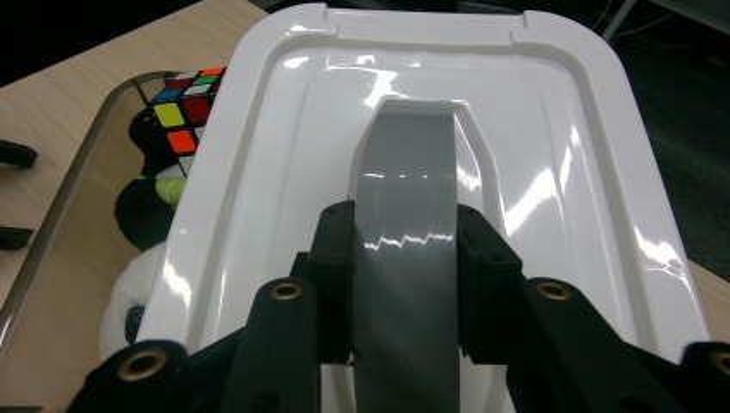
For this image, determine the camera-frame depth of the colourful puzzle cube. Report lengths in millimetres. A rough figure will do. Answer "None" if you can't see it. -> 235 mm
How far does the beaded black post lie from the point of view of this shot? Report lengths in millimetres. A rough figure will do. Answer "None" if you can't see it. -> None
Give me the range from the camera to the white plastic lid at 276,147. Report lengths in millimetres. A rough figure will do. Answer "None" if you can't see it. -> 166 mm
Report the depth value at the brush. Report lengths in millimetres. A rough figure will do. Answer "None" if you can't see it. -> None
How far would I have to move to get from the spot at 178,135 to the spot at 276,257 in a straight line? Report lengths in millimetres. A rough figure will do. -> 158 mm
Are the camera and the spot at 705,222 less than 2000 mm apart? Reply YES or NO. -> YES
